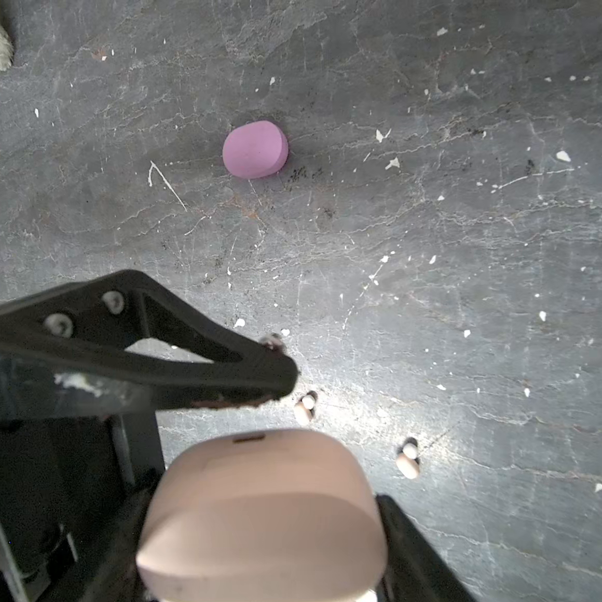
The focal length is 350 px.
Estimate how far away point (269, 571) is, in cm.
7.9
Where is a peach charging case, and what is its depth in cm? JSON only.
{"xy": [261, 502], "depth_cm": 7.8}
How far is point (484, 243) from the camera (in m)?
0.27
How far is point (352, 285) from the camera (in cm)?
31.5
